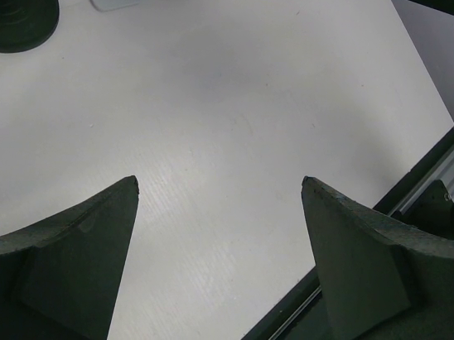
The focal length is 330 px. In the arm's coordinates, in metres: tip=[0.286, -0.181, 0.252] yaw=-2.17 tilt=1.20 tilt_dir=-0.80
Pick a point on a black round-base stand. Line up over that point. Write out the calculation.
Black round-base stand: at (8, 15)
Going straight down, the gripper lands at: (119, 213)
Gap right in the picture ≈ -0.133 m
Gap up in the picture ≈ 0.195 m
Picture right, in the arm's axes = (cos(yaw), sin(yaw)) = (cos(-2.17), sin(-2.17)) = (-0.564, -0.826)
Picture up, in the arm's axes = (-sin(yaw), cos(yaw)) = (0.826, -0.564)
Move = gap right × picture right + gap up × picture up = -0.133 × (-0.564, -0.826) + 0.195 × (0.826, -0.564) = (0.236, 0.000) m
Target = tip + move = (0.286, -0.181) + (0.236, 0.000) = (0.522, -0.181) m
Distance to move = √(0.236² + 0.000²) = 0.236 m
Lined up before moving (within 0.02 m)? 0.236 ≥ 0.02, so no
